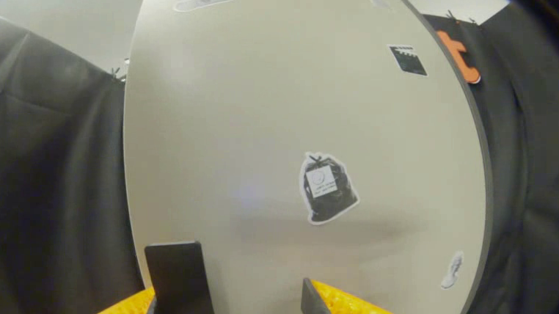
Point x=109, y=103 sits 32.3 in from the camera.
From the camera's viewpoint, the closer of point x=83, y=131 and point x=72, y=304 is point x=72, y=304.
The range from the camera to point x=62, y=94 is 20.9 in.
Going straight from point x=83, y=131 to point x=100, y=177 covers 8.2 in.
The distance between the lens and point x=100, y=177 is 27.2 in.
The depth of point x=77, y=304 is 14.9 in.
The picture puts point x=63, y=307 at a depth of 12.7 in.
